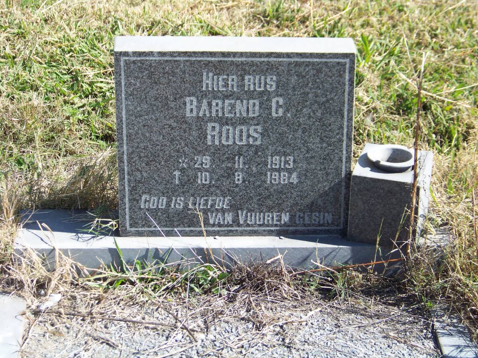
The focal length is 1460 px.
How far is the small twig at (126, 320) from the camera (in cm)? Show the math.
Endpoints: (31, 310), (200, 331)
Actual size ≈ 35.3 cm
Size in pixels = sqrt((200 - 31)^2 + (331 - 310)^2) = 170 px
Distance = focal length * actual size / size in pixels = 1460 * 35.3 / 170 = 303.2 cm
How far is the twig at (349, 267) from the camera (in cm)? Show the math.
Endpoints: (292, 272), (399, 262)
Actual size ≈ 23.1 cm
Size in pixels = sqrt((399 - 292)^2 + (272 - 262)^2) = 107 px
Distance = focal length * actual size / size in pixels = 1460 * 23.1 / 107 = 315.2 cm
